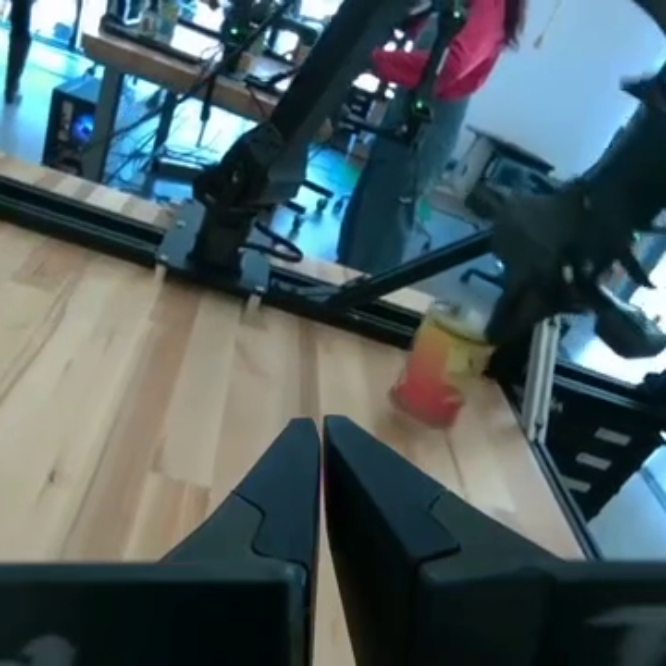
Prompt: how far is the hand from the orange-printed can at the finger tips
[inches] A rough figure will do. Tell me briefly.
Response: The orange-printed can sits 18 inches from the gripper's fingertips.

